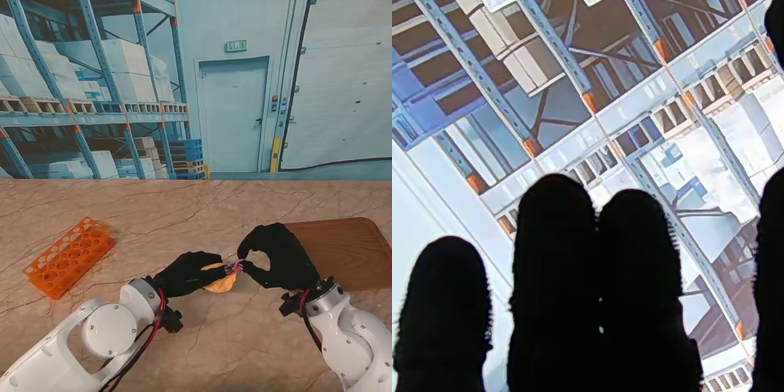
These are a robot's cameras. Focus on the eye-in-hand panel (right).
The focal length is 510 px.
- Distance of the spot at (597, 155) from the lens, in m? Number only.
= 0.588
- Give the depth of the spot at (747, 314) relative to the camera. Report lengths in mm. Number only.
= 691
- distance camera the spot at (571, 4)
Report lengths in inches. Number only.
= 23.8
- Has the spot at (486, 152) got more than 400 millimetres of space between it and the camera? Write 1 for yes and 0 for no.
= 1
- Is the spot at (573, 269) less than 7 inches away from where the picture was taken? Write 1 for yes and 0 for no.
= 1
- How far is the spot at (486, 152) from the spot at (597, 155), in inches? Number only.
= 5.1
